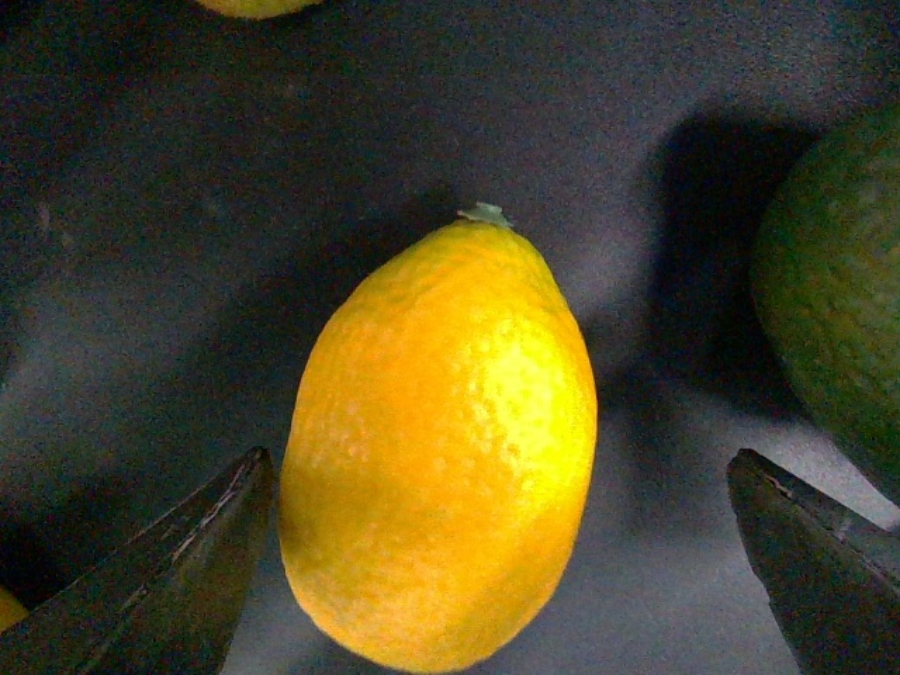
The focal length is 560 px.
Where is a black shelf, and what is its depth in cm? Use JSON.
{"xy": [153, 197], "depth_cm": 13.6}
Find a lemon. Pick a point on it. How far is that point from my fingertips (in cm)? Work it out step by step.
Where the fingertips would meet: pixel (494, 470), depth ~ 10.0 cm
Lemon: pixel (439, 449), depth ~ 8.0 cm
Ahead = object depth - fingertip depth = 8.0 - 10.0 = -2.0 cm
Right of the fingertips ~ -0.9 cm
Down from the fingertips ~ -0.8 cm
Straight-line distance = sqrt(ahead**2 + right**2 + down**2) = sqrt((-2.0)**2 + (-0.9)**2 + (-0.8)**2) = 2.3 cm
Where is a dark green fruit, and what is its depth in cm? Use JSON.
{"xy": [836, 310], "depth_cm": 8.3}
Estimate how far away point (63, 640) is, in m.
0.058
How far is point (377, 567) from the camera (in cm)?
8.3
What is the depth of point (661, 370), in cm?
12.5
